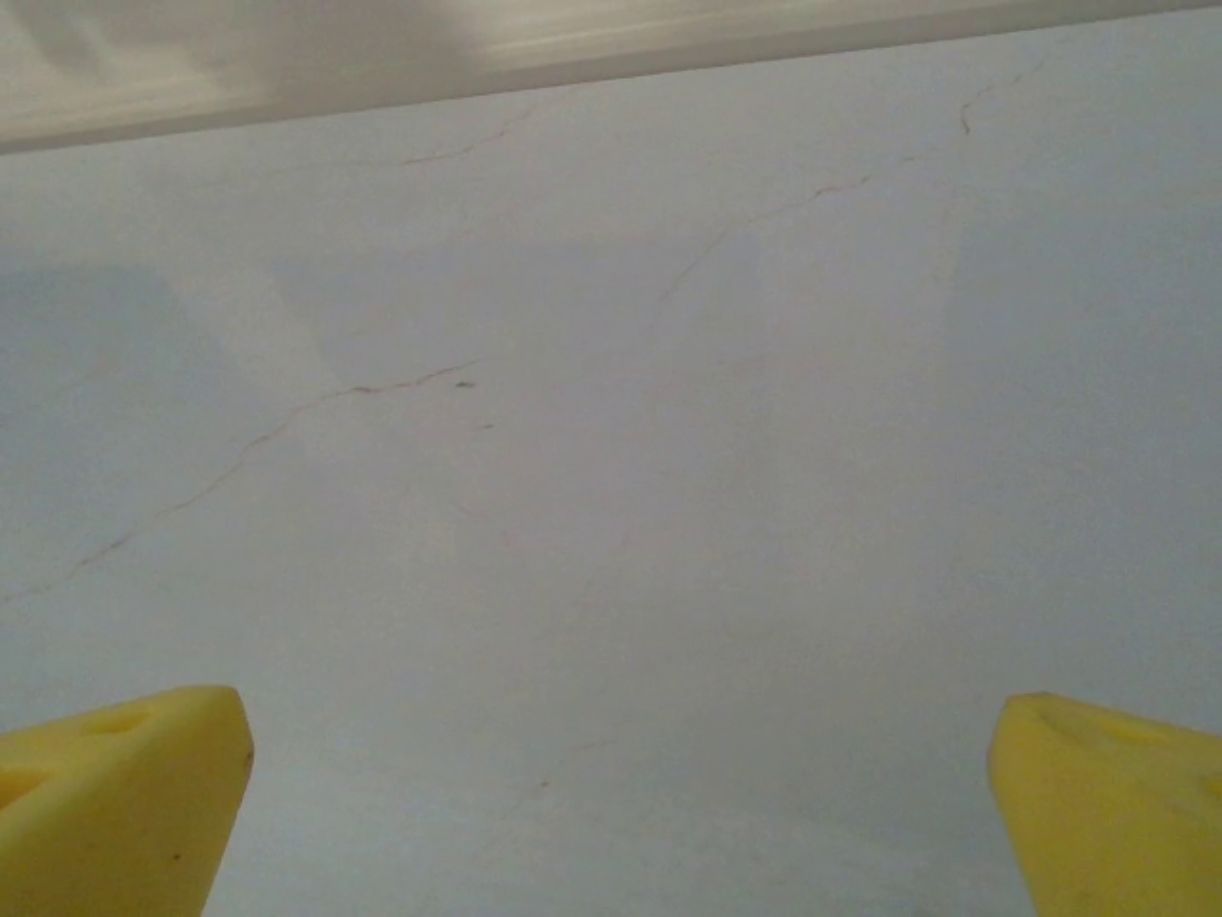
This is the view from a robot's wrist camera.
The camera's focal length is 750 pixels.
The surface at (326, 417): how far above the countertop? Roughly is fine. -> 0 cm
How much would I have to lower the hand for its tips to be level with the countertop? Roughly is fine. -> 8 cm
